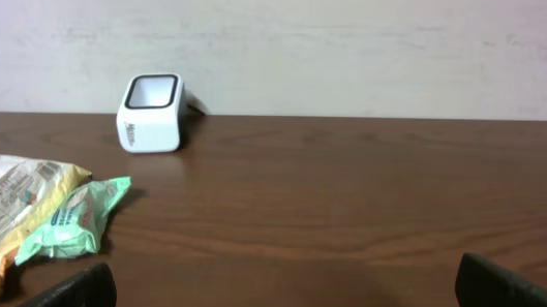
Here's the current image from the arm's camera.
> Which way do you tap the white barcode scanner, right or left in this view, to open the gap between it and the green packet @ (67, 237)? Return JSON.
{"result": "right"}
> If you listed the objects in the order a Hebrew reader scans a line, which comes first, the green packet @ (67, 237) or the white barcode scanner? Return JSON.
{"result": "the white barcode scanner"}
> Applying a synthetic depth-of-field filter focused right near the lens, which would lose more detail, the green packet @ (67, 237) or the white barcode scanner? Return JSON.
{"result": "the white barcode scanner"}
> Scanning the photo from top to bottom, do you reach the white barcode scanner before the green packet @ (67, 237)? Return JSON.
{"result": "yes"}
